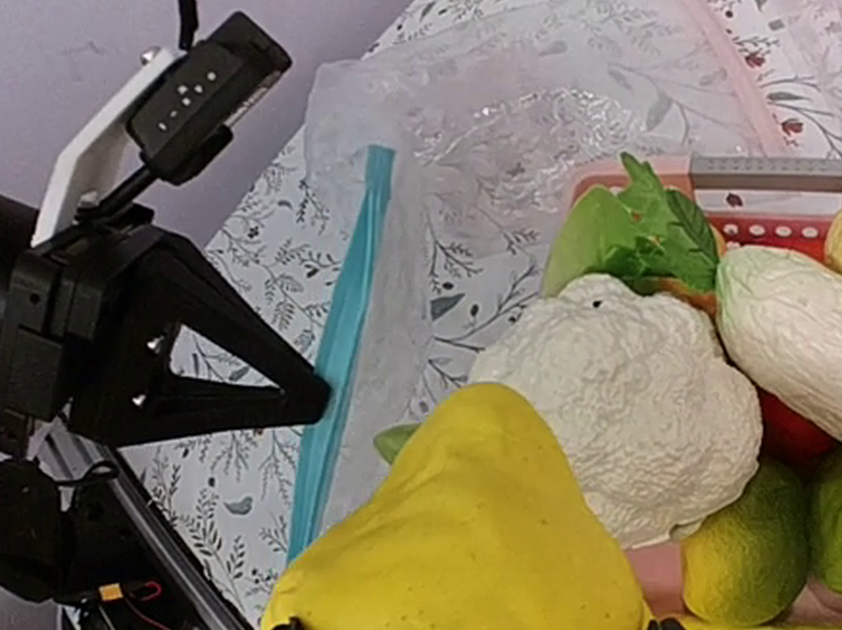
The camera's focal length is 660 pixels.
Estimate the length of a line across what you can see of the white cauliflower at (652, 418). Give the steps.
True span ≈ 10.4 cm
Endpoints: (542, 299), (730, 502)
Span in pixels = √((730 - 542)² + (502 - 299)²) = 277 px
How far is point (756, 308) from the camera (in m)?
0.219
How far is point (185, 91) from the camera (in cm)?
17.0
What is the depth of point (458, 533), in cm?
9.4
